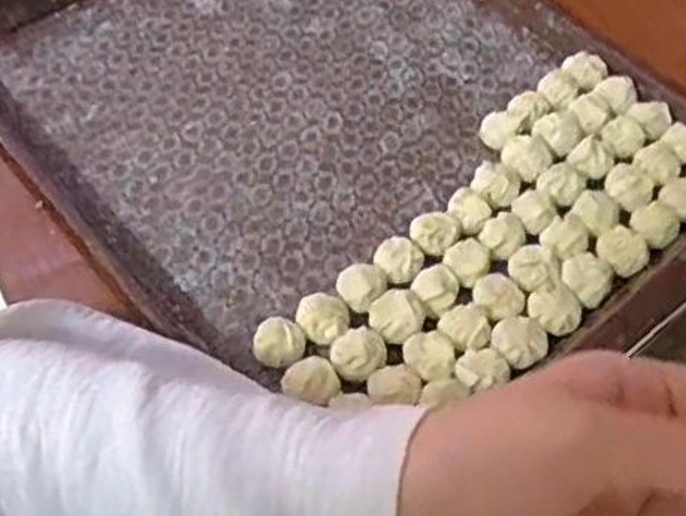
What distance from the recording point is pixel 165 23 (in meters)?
0.51

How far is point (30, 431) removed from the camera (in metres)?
0.30

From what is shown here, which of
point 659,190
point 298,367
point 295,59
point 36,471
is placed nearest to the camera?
point 36,471

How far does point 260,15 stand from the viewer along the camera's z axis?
0.52 meters

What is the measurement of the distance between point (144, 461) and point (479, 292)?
173 millimetres

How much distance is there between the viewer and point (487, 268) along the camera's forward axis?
0.40 meters

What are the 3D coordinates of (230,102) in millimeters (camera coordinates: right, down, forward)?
(-63, -88, 476)

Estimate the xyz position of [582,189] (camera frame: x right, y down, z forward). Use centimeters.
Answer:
(12.3, -3.5, 42.2)

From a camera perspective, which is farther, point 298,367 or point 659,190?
point 659,190

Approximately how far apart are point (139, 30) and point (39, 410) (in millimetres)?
289

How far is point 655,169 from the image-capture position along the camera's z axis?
1.405 feet

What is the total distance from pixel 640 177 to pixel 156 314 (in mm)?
253

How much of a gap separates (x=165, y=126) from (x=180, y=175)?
3.9 cm

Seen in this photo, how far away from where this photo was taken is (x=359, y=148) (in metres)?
0.45

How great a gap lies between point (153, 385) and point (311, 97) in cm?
22.6

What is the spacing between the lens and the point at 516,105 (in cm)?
45.8

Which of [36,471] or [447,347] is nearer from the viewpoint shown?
[36,471]

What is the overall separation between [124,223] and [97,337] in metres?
0.09

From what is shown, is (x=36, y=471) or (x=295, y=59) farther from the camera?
(x=295, y=59)

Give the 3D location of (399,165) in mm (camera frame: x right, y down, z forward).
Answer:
(31, -50, 446)

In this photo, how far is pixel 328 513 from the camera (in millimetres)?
251

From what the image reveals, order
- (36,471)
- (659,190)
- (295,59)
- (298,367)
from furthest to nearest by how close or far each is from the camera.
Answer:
(295,59) → (659,190) → (298,367) → (36,471)

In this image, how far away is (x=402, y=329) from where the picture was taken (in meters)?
0.38
